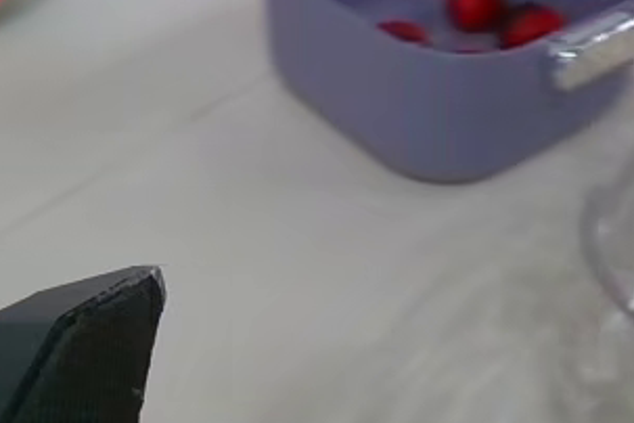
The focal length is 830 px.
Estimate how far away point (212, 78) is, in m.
0.381
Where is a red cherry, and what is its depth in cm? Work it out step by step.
Position in the image: (476, 3)
Edges: (446, 3), (507, 3)
Size in the image = 507 - 446 = 61 px
Physical size: about 3.0 cm
Distance from the camera = focal length * physical size / size in the image = 830 * 3.0 / 61 = 40.8 cm
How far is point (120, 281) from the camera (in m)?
0.090
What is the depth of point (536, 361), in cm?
25.7
